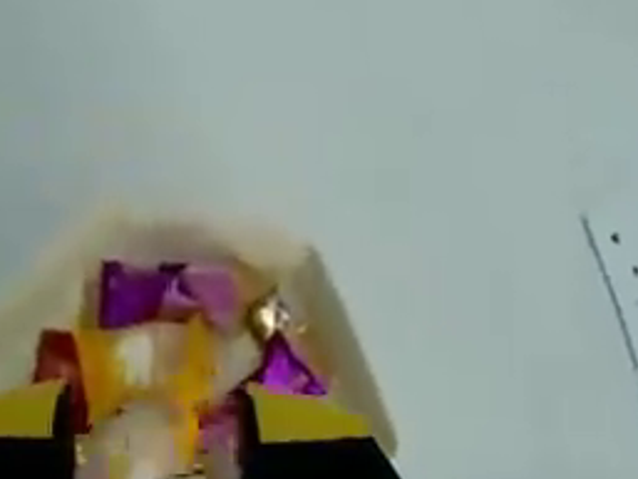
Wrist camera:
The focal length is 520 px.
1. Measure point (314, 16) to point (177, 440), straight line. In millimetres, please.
I get 320 mm.
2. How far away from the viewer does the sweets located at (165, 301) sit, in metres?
About 0.249 m.
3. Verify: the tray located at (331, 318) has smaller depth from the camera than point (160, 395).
no
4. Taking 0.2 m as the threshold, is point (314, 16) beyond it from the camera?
yes
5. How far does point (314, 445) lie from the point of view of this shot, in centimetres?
That's 9.1 cm.
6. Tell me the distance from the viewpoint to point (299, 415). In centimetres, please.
10.0 cm, roughly.
